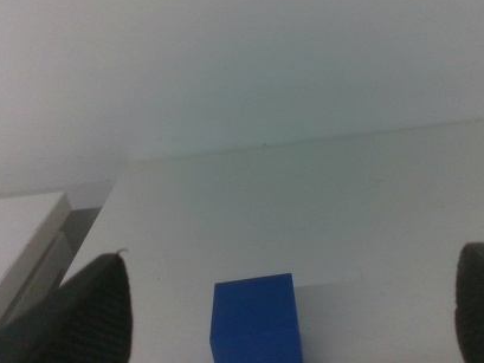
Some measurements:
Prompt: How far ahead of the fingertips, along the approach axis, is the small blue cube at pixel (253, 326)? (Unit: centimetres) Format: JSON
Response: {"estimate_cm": 14.7}

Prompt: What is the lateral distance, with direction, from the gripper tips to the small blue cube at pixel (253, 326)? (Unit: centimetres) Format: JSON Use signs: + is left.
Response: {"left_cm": 1.7}

